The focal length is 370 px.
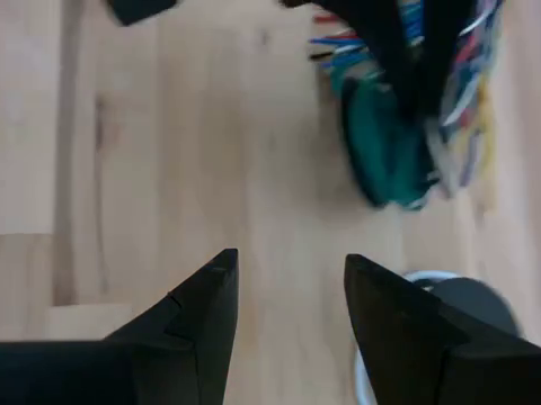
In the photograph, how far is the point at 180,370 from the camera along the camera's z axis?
5.0cm

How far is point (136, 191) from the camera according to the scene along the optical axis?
16.7 cm

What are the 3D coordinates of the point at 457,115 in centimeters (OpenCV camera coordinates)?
(11.5, -5.4, 22.7)

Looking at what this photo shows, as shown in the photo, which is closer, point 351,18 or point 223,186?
point 351,18

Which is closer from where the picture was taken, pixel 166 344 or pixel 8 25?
pixel 166 344

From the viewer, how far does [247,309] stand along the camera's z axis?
17.3 centimetres

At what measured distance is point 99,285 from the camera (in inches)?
6.09

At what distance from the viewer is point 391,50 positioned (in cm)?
12.3

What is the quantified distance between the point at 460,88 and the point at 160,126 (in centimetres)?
17.3

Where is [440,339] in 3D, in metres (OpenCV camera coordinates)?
(0.028, 0.023, 0.061)

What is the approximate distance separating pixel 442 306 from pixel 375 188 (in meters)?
0.09

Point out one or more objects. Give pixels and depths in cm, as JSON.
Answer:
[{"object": "teal spool", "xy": [382, 146], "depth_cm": 15.2}]

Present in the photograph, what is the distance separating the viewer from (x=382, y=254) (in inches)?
7.94

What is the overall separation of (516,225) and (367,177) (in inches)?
5.61

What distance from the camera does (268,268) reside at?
0.18 m

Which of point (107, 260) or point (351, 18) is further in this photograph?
point (107, 260)

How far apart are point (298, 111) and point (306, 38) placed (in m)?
0.05

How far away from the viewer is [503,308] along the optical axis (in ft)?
0.58
